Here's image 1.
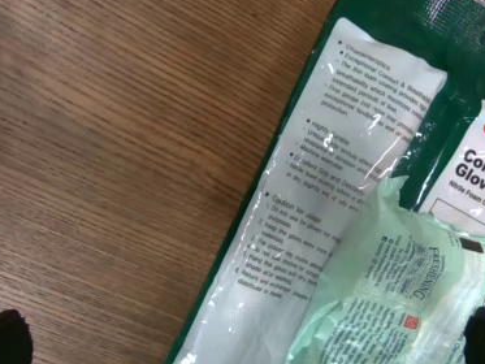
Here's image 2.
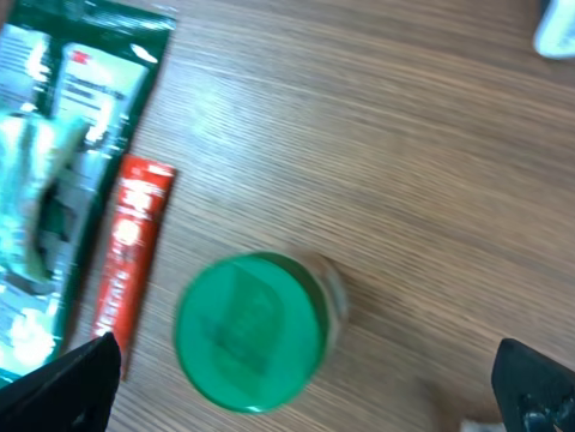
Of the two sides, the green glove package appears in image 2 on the left.
